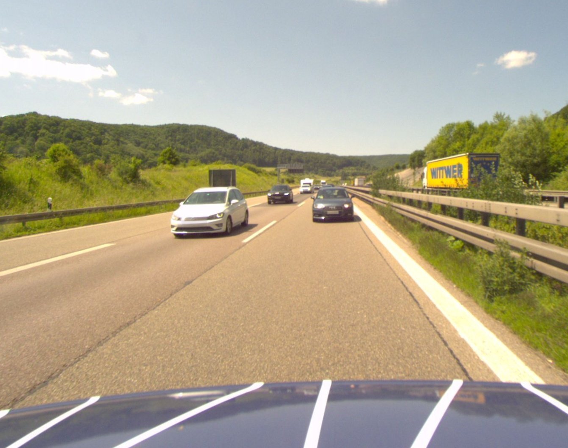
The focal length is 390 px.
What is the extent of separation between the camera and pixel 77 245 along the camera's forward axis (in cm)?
1307

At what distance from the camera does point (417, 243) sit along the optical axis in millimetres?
9062

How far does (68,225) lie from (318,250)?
13260mm

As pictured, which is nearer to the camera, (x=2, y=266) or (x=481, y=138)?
(x=2, y=266)

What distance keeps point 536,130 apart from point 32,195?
47.4m

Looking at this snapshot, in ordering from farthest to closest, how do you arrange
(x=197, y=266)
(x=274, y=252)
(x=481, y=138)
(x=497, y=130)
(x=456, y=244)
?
(x=481, y=138) → (x=497, y=130) → (x=274, y=252) → (x=197, y=266) → (x=456, y=244)

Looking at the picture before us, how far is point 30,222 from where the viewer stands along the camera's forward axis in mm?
16298

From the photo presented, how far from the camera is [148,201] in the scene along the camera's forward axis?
102 feet

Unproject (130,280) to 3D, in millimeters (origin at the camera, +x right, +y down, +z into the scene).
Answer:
(-2758, 1002, 7673)

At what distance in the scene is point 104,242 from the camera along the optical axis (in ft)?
43.5

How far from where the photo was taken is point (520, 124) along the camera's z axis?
43.3 metres

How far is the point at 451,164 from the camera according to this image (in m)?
33.7

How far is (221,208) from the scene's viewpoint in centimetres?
1286

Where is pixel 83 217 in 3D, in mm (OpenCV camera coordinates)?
(-9126, -437, 19239)

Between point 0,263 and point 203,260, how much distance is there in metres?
5.10

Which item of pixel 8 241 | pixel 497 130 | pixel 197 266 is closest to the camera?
pixel 197 266

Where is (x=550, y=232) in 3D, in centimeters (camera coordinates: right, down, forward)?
(310, 10, 417)

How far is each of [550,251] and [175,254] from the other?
8207mm

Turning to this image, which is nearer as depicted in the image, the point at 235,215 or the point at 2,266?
the point at 2,266

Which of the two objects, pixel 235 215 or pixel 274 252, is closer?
pixel 274 252

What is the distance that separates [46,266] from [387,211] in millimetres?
10370

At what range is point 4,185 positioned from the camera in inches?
856

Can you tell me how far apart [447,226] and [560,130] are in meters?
44.6
